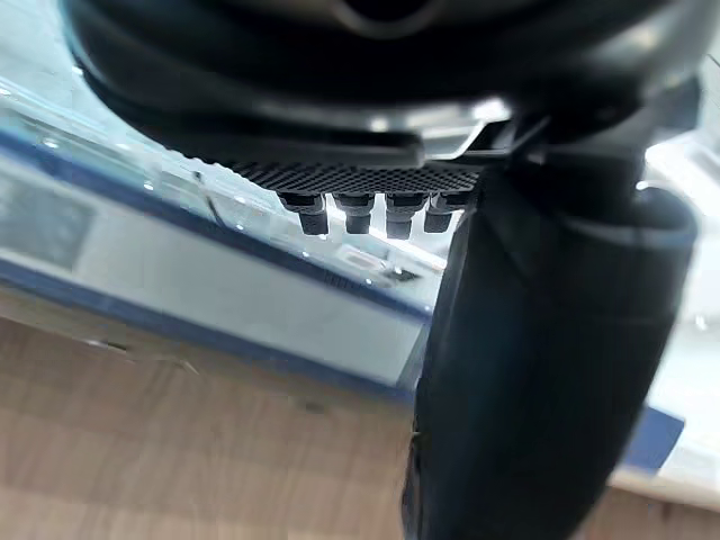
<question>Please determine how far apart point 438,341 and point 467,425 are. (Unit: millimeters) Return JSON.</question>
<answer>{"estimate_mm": 16}</answer>
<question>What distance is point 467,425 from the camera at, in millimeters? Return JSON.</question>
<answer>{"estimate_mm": 58}</answer>
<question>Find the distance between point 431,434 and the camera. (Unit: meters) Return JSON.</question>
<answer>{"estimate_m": 0.065}</answer>
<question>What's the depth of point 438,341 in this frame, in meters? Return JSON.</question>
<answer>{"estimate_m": 0.066}</answer>
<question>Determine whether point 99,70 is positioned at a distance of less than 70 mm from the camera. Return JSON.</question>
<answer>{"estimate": true}</answer>
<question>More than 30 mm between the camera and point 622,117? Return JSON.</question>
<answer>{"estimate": true}</answer>
